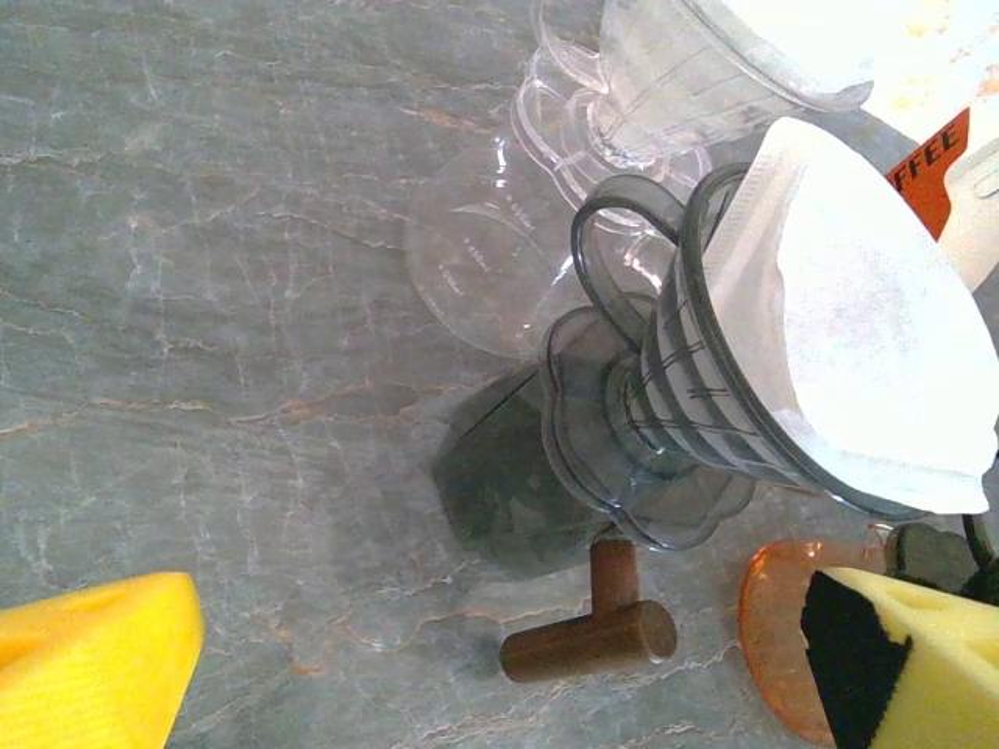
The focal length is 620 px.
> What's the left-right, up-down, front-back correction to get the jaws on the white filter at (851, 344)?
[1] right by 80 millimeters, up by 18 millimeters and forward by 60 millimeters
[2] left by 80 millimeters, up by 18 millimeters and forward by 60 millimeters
1
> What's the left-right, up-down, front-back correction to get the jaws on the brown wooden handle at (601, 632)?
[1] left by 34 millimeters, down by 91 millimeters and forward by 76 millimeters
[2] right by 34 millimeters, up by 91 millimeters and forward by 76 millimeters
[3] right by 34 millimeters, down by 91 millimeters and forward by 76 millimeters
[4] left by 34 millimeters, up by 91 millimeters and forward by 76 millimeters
3
